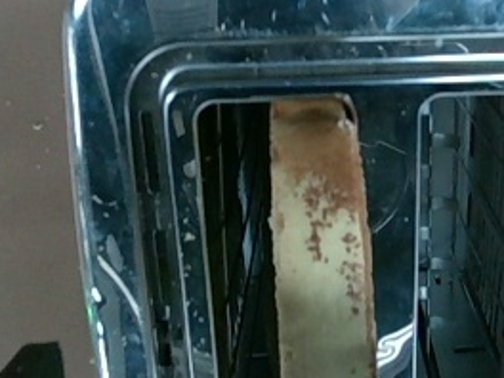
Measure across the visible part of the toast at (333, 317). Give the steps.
Actual span ≈ 2.0 cm
Endpoints: (277, 320), (372, 315)
Apparent span = sqrt((372 - 277)^2 + (320 - 315)^2) = 95 px
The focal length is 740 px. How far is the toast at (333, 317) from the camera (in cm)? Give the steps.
Distance from the camera = focal length * actual span / apparent span = 740 * 2.0 / 95 = 15.6 cm
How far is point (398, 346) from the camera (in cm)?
19.1
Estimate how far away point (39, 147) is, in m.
0.365
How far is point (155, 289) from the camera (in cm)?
18.6
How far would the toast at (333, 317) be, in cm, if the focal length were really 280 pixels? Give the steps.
Distance from the camera = focal length * actual span / apparent span = 280 * 2.0 / 95 = 5.9 cm
